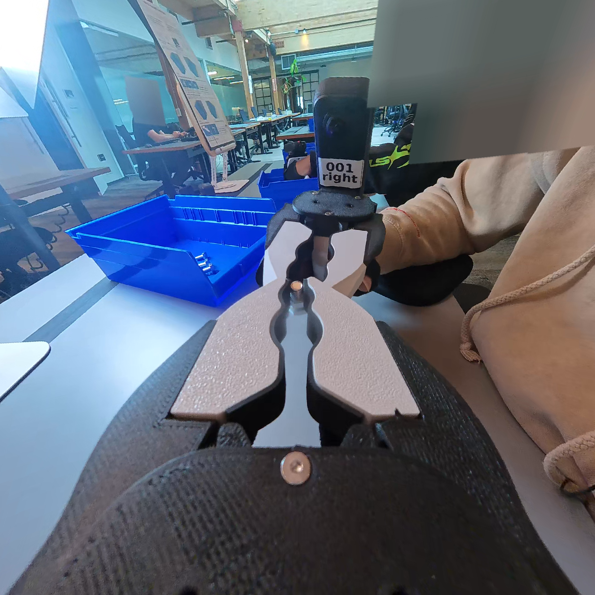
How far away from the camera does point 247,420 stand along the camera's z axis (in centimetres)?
6.8

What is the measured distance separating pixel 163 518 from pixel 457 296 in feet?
1.426

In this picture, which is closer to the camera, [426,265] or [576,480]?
[576,480]

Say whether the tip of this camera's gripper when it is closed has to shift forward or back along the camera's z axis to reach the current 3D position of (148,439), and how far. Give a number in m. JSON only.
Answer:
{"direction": "back", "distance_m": 0.086}

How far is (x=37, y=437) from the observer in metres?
0.242

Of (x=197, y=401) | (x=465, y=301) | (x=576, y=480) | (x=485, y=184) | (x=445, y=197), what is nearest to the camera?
(x=197, y=401)

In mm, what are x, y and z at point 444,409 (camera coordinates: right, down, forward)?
(38, 29, 65)

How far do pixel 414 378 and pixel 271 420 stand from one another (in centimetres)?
4.5

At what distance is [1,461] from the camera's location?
0.226 metres

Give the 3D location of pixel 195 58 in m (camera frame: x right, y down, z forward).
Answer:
(-0.413, -0.967, 1.011)

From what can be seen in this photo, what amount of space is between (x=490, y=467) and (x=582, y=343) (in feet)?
0.665

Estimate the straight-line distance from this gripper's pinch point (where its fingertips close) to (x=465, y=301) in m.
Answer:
0.339

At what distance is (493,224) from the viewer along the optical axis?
30.8 centimetres

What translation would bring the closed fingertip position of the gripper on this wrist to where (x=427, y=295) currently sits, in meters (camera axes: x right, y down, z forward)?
(0.174, 0.006, 0.190)

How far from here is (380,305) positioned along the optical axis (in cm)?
35.0

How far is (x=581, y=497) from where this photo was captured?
171 mm

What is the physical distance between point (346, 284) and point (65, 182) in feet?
7.121

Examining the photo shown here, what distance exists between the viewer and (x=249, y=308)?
0.333ft

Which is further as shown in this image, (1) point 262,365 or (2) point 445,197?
(2) point 445,197

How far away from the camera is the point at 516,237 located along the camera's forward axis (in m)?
1.697

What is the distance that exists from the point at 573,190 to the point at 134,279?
1.837ft

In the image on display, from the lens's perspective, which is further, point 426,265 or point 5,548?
point 426,265

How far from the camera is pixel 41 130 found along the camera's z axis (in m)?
3.615

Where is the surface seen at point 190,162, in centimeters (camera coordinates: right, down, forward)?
(-131.1, -165.2, 304.8)

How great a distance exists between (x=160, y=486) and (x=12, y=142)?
5.354 m

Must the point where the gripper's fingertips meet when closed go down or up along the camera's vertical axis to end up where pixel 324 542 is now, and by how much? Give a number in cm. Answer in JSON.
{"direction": "down", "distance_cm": 4.9}

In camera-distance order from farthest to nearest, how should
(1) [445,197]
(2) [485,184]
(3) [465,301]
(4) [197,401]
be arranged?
1. (3) [465,301]
2. (1) [445,197]
3. (2) [485,184]
4. (4) [197,401]
